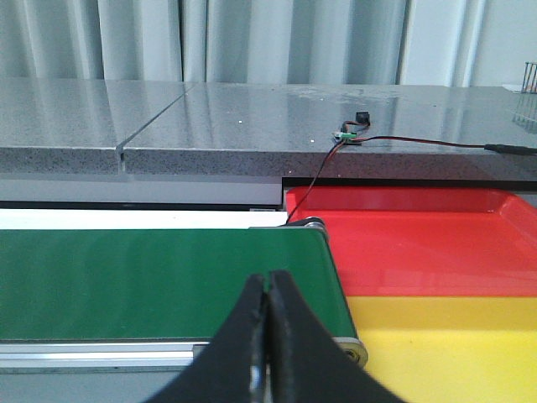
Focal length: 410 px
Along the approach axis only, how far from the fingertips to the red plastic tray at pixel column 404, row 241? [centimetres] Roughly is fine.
37 cm
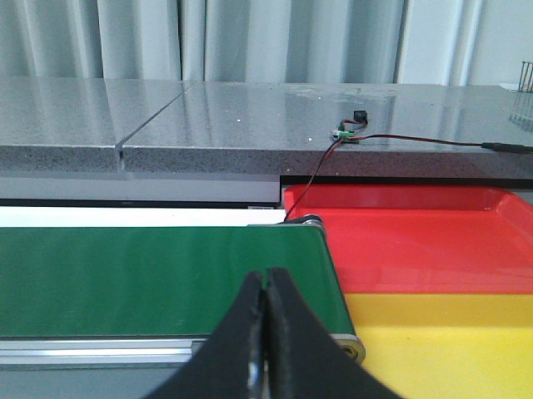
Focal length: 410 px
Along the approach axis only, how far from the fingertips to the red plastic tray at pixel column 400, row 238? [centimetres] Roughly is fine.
37 cm
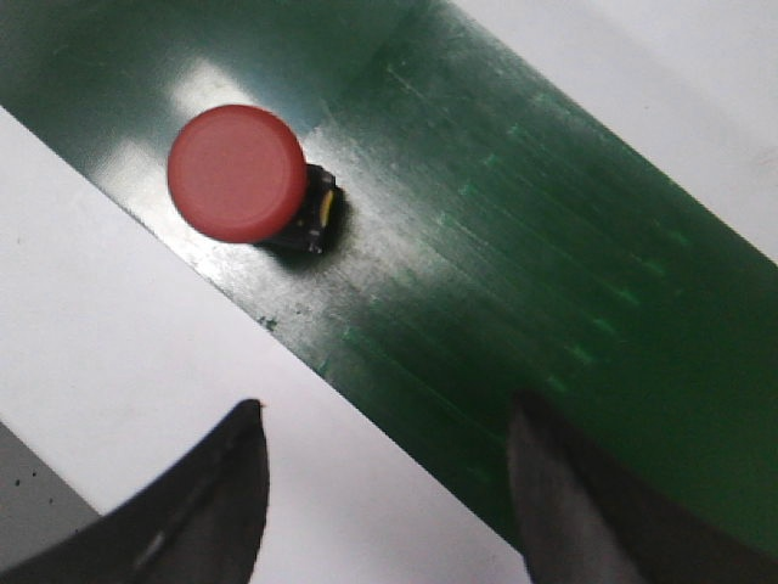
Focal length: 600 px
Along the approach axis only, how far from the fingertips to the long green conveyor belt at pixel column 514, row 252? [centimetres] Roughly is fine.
12 cm
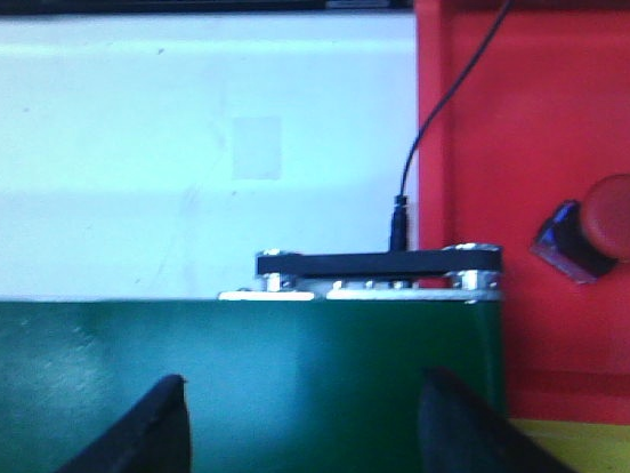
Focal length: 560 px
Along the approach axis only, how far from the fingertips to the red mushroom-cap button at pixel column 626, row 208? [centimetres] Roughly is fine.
14 cm
